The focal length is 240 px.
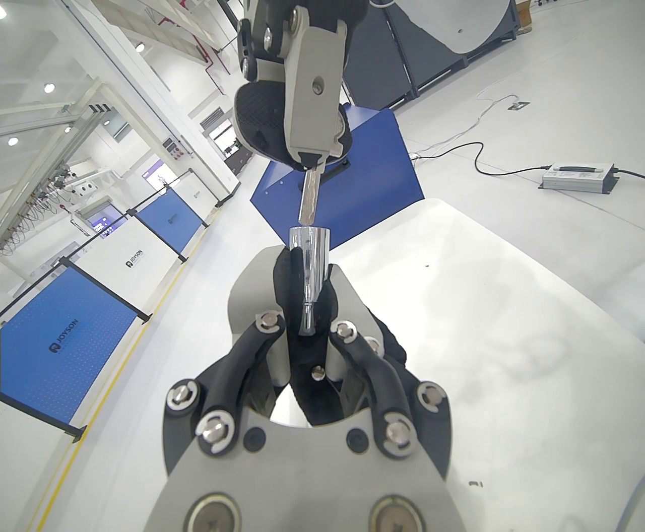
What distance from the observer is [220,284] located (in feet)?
8.50

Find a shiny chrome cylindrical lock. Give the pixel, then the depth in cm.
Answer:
[307, 246], 10.7 cm

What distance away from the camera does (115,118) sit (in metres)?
4.76

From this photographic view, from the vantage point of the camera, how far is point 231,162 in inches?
267.20

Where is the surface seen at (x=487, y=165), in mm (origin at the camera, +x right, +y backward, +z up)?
(1170, -1519, 686)

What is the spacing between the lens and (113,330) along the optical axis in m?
2.71

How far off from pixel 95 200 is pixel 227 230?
319.9 centimetres

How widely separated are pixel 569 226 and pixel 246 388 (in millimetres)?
1422

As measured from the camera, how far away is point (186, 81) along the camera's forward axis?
19.137 ft

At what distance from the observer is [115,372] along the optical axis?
252.2 centimetres

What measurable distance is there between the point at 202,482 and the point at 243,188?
22.298 feet

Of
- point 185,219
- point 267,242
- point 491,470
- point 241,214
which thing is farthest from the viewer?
point 185,219

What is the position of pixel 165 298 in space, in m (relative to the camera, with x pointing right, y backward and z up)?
(-2.044, -3.403, -0.401)

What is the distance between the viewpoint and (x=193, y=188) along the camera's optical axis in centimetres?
549.9

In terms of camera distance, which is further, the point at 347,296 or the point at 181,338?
the point at 181,338

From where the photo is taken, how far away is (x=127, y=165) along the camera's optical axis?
17.183 ft

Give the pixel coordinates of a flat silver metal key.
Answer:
[310,199]

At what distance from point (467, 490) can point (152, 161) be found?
6.71 m

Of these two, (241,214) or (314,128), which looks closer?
(314,128)
